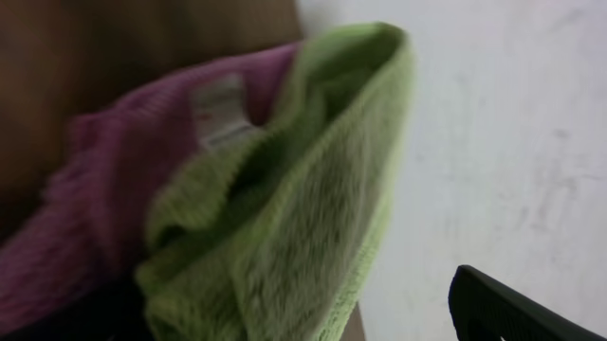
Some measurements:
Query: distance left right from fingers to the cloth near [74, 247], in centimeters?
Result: left by 5.9 centimeters
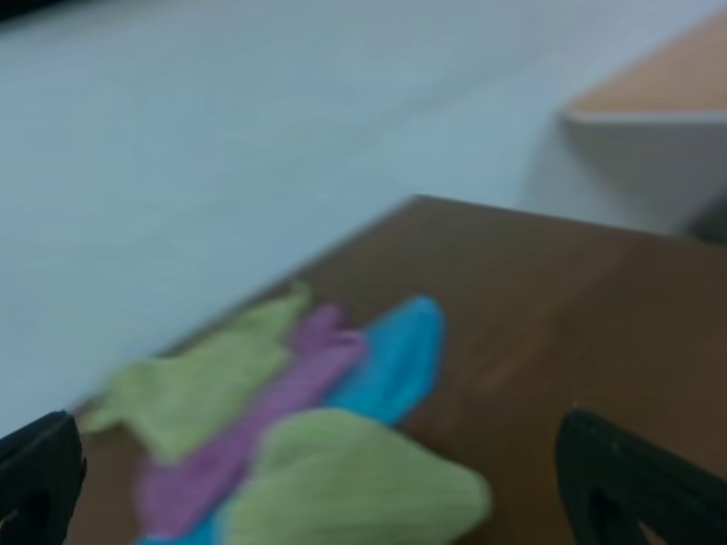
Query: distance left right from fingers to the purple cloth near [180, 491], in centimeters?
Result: left by 9.0 centimeters
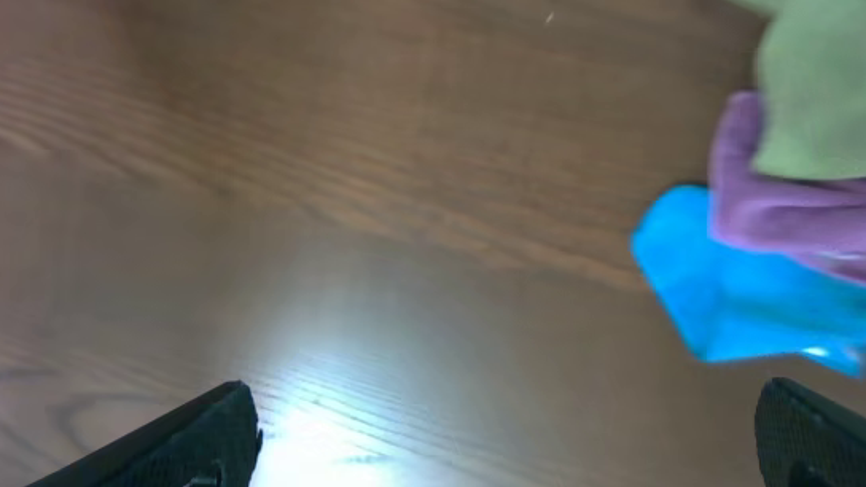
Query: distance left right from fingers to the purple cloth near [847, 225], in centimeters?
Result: right by 25.1 centimeters
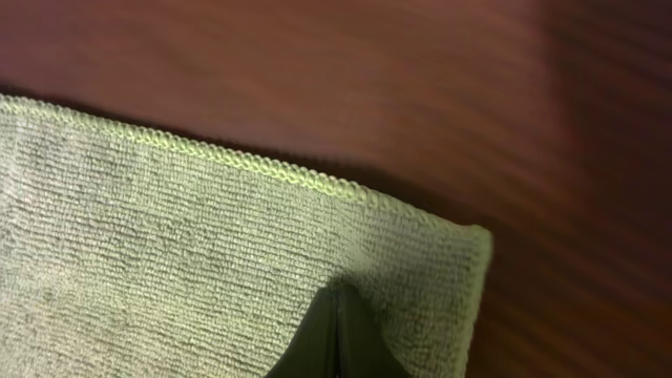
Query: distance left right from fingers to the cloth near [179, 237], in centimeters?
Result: left by 4.7 centimeters
